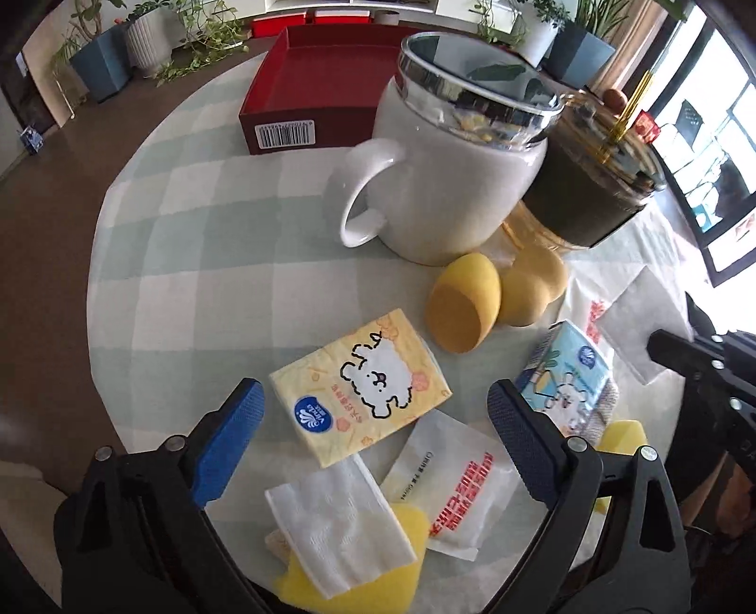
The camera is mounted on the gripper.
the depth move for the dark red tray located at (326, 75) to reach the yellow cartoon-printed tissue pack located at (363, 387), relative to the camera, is closer
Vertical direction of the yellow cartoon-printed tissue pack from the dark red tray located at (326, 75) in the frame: down
